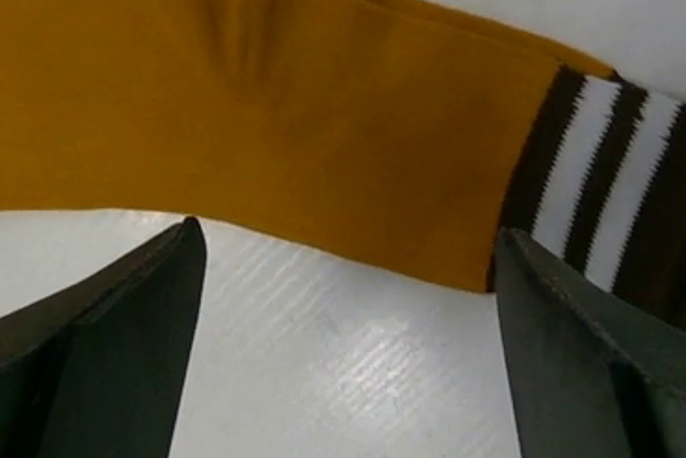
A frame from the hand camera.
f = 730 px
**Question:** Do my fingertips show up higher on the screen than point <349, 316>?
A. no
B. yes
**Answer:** B

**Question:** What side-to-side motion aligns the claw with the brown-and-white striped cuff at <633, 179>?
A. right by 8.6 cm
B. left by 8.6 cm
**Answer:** A

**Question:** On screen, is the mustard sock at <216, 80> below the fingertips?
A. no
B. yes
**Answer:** A

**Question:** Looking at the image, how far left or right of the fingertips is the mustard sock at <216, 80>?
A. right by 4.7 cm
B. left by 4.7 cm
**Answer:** B

